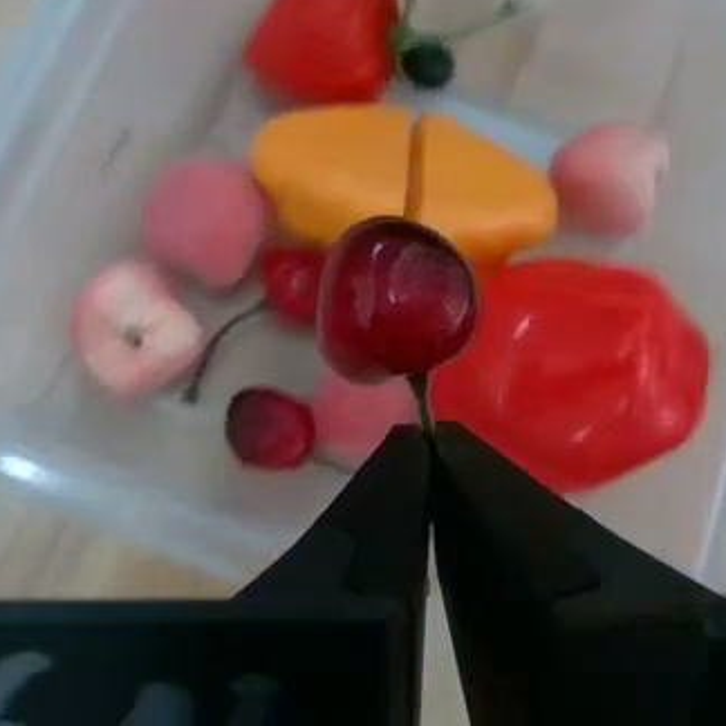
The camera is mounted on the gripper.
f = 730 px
Q: What's the actual width across the dark red cherry at pixel column 397, row 303?
A: Approx. 2.1 centimetres
Q: Which is the closer of the two, the dark red cherry at pixel column 397, row 303 or the strawberry at pixel column 321, row 32?
A: The dark red cherry
